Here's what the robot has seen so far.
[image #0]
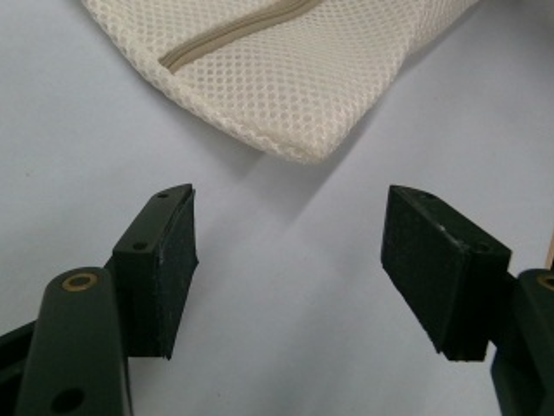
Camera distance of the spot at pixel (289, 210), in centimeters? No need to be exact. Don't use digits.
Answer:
Sixteen centimetres.
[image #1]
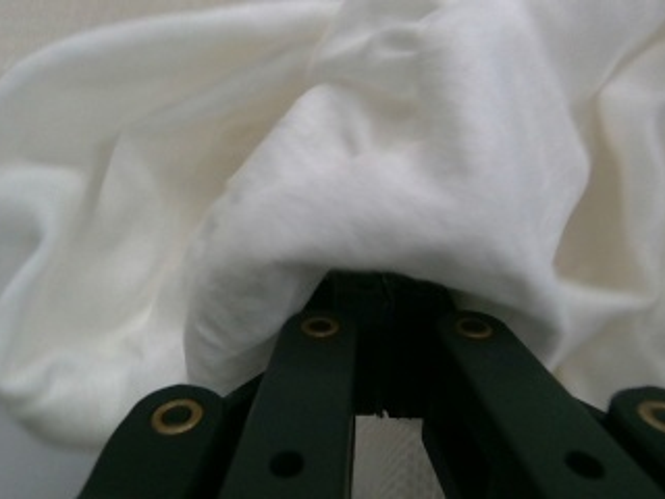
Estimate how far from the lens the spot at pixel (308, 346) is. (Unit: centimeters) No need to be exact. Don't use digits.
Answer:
Eight centimetres.
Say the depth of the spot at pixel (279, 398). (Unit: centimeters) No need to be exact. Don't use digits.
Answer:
Six centimetres.
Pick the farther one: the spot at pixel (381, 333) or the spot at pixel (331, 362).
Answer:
The spot at pixel (381, 333).
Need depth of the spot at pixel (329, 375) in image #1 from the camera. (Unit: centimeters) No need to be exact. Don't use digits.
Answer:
Seven centimetres.
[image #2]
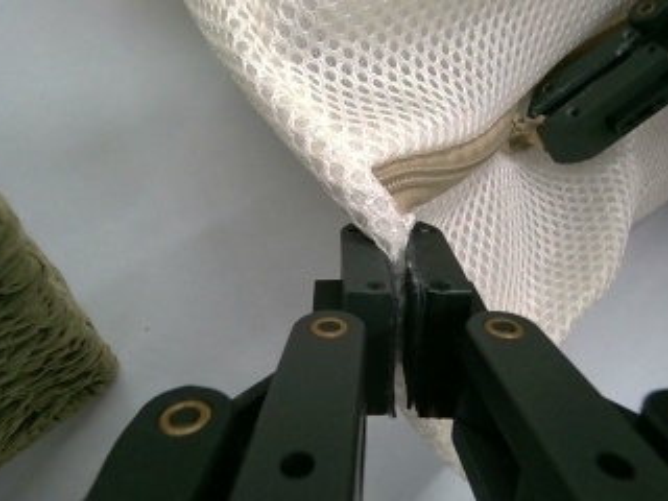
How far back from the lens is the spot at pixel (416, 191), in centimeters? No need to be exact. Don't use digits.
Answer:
Twelve centimetres.
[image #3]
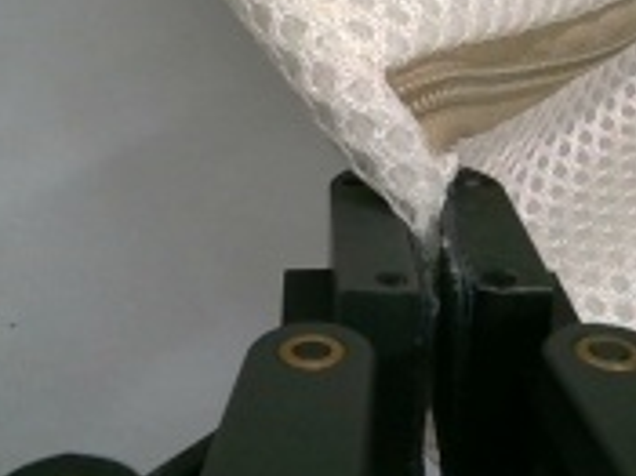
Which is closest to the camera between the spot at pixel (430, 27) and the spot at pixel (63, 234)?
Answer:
The spot at pixel (430, 27).
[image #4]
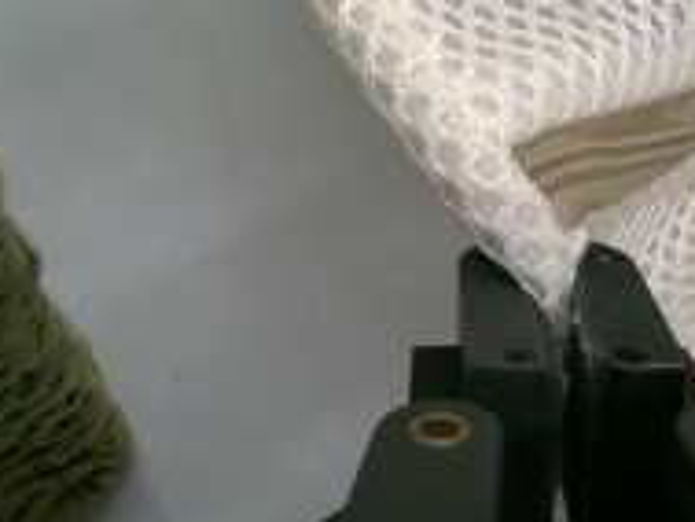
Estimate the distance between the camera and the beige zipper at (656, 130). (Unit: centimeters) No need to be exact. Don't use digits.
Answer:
Fifteen centimetres.
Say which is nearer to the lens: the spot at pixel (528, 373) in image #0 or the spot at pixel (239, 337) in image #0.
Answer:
The spot at pixel (528, 373) in image #0.
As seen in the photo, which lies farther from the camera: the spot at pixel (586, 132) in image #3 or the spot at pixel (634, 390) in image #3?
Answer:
The spot at pixel (586, 132) in image #3.
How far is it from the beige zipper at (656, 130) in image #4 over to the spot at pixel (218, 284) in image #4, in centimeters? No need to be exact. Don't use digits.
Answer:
Nine centimetres.
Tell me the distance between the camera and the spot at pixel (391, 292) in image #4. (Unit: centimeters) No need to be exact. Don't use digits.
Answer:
Seventeen centimetres.
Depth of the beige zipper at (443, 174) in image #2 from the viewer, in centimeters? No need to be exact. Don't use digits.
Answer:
Thirteen centimetres.
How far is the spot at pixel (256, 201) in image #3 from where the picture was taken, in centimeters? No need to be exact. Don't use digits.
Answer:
Seventeen centimetres.
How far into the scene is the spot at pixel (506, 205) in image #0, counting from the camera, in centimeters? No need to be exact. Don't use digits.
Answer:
Twenty-one centimetres.
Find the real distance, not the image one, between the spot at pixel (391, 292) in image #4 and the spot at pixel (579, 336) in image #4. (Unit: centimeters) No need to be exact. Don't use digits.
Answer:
Eight centimetres.
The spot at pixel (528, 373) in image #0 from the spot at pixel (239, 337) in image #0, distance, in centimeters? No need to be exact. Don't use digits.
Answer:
Nine centimetres.
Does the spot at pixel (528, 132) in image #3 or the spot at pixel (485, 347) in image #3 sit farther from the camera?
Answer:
The spot at pixel (528, 132) in image #3.
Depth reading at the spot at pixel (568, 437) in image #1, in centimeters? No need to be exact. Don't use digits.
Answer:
Five centimetres.
